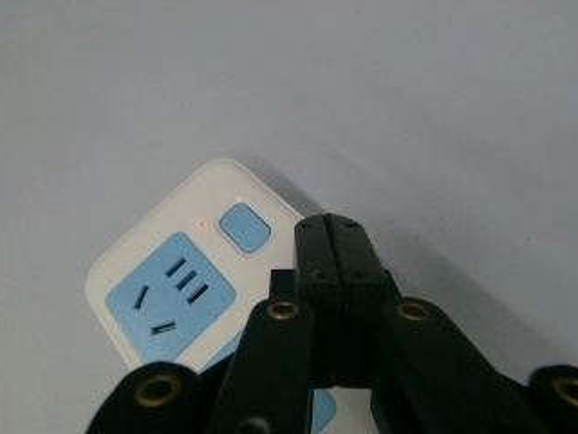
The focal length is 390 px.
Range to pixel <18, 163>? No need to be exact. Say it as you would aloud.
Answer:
twenty-one centimetres
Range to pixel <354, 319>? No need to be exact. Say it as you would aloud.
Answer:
eight centimetres
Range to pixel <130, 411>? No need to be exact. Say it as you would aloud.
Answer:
five centimetres
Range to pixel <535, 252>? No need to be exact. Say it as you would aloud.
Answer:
thirteen centimetres
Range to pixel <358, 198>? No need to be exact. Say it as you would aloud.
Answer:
fifteen centimetres
